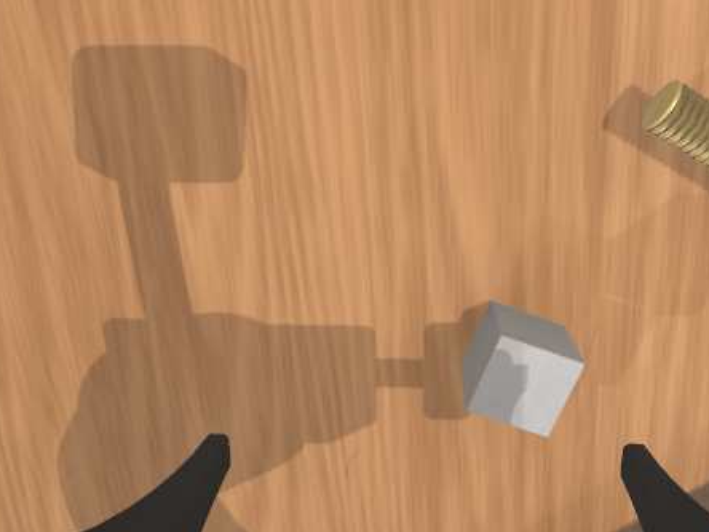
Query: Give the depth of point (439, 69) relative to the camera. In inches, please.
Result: 7.4 in.
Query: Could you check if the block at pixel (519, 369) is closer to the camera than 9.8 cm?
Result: No.
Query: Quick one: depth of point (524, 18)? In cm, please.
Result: 17.9 cm.
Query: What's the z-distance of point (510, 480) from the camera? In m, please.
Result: 0.233 m.
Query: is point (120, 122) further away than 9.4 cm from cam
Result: Yes.
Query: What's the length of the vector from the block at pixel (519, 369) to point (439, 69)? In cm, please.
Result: 9.6 cm.
